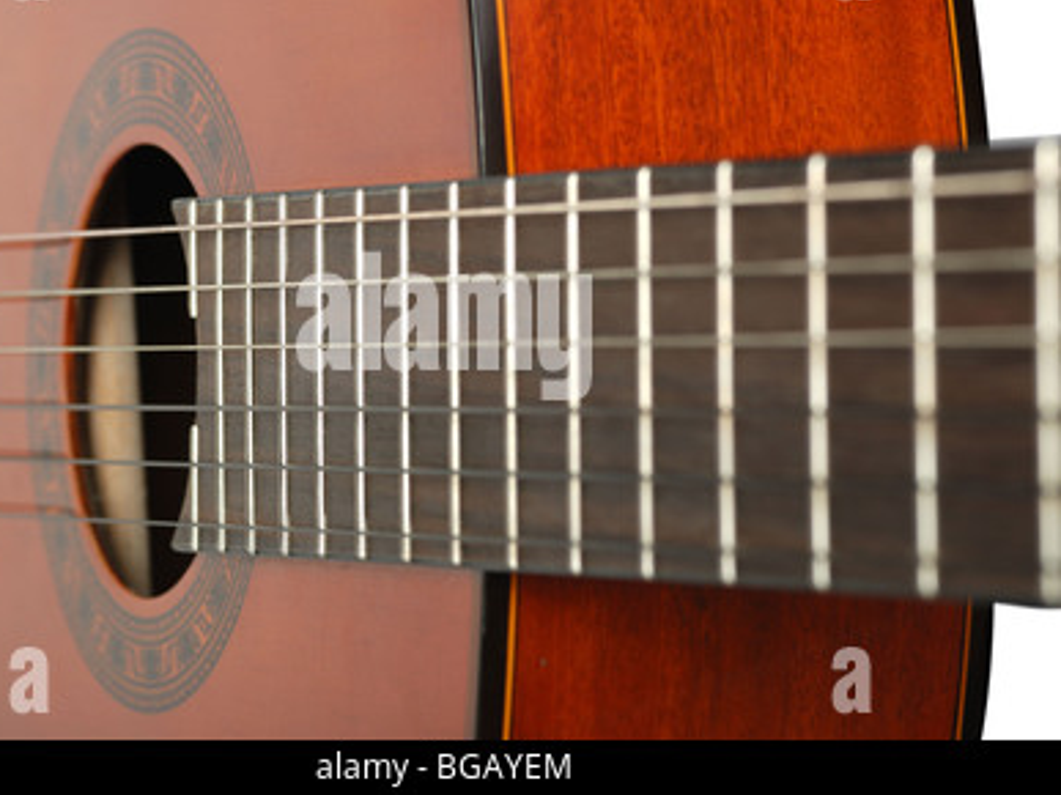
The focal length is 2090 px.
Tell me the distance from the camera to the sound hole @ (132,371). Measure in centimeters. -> 40.9
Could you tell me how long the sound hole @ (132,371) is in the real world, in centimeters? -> 8.6
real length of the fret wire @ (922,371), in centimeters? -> 6.0
